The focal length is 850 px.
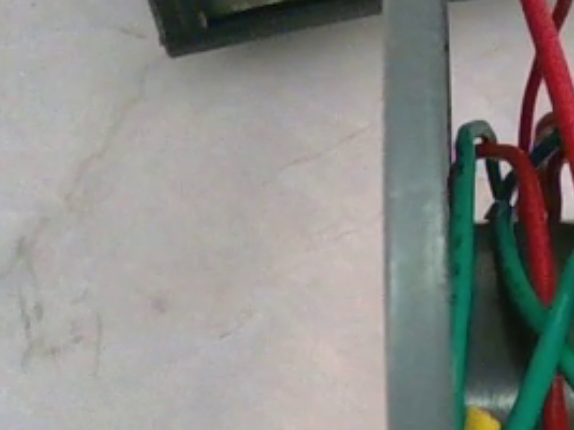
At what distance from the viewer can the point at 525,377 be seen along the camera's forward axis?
10.3cm

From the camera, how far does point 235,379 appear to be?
0.992ft

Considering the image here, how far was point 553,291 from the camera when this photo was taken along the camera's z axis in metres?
0.115

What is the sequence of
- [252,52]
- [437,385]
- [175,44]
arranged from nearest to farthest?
[437,385] < [175,44] < [252,52]

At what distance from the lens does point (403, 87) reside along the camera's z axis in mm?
61

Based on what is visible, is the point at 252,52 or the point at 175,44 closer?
the point at 175,44

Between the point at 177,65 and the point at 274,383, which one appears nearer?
the point at 274,383

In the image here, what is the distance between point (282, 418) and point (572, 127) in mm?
217

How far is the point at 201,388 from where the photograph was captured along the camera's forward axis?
30.3 cm

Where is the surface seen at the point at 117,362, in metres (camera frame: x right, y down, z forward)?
(-0.059, 0.052, 0.306)

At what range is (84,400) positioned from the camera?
0.997 ft

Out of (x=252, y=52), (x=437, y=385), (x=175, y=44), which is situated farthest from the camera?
(x=252, y=52)

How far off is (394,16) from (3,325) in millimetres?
274

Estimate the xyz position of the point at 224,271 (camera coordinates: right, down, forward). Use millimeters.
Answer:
(-22, 21, 311)

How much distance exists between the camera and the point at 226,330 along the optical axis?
0.307 meters

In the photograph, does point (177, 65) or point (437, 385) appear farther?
point (177, 65)

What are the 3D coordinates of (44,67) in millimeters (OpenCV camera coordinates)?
(-86, -52, 331)

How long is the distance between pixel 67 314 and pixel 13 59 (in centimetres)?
9.5

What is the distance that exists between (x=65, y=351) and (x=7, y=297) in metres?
0.028

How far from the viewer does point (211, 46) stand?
30.2cm

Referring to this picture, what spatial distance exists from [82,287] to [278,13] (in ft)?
0.384

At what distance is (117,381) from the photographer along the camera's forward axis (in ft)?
1.000
